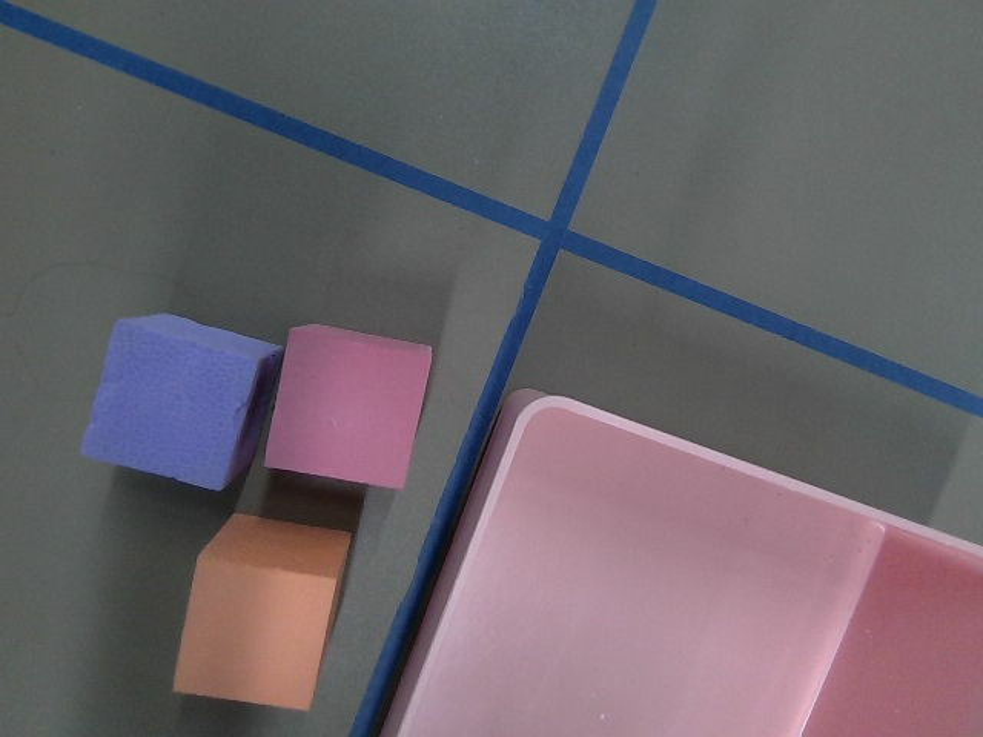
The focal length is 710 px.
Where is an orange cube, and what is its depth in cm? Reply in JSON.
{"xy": [268, 575], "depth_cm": 30.1}
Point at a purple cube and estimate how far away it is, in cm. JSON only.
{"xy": [186, 390], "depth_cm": 29.0}
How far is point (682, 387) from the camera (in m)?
0.369
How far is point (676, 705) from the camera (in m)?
0.384
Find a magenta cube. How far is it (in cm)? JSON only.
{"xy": [354, 387], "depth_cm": 29.6}
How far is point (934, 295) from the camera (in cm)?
37.6
